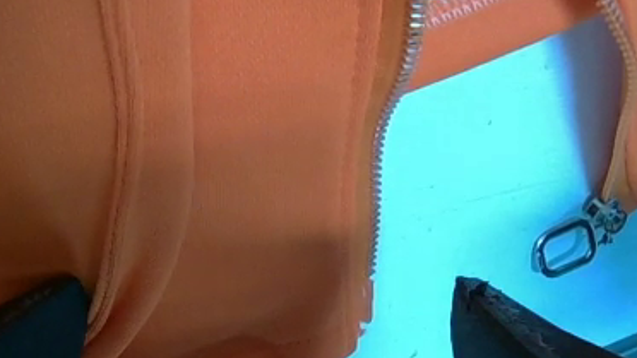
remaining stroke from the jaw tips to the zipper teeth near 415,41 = 4 cm
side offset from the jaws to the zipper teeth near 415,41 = Right 3 cm
